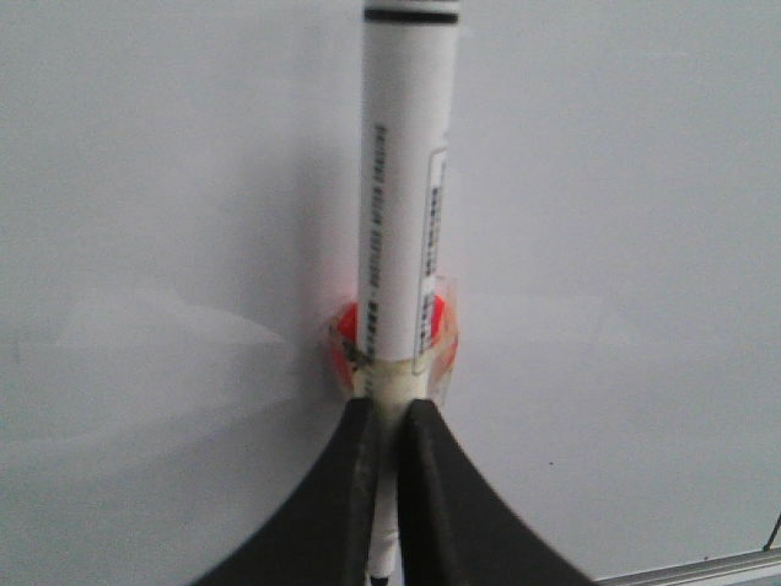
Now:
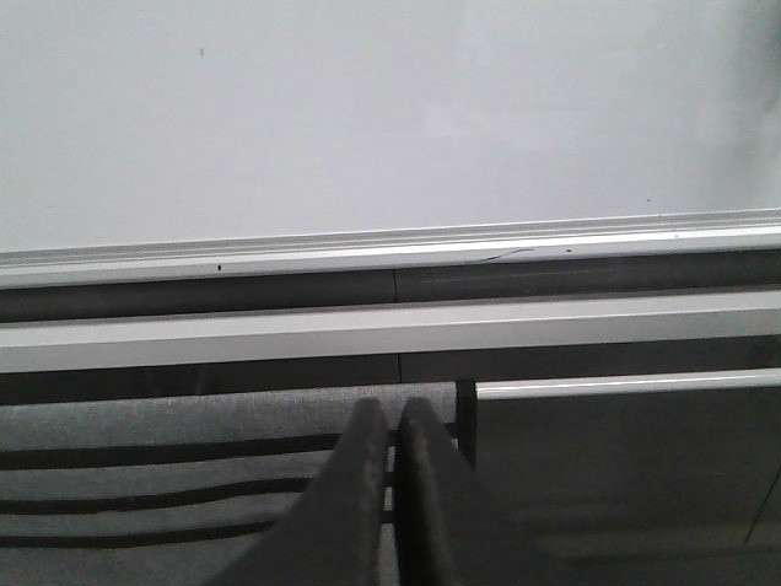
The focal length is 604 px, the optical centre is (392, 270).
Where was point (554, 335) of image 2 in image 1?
out of view
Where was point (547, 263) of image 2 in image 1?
out of view
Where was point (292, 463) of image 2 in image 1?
out of view
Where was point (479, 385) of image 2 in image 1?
out of view
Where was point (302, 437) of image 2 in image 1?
out of view
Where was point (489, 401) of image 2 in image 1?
out of view
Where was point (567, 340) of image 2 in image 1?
out of view
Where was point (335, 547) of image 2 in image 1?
on the gripper
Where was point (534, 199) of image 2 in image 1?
out of view
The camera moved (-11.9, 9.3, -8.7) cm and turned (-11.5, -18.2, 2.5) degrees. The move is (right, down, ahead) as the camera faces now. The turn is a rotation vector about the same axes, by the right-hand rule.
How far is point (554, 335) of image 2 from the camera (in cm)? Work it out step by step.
In image 1: out of view, so can't triangulate
Estimated depth ≈ 32.5 cm
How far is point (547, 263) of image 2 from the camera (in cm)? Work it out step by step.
In image 1: out of view, so can't triangulate
Estimated depth ≈ 30.3 cm
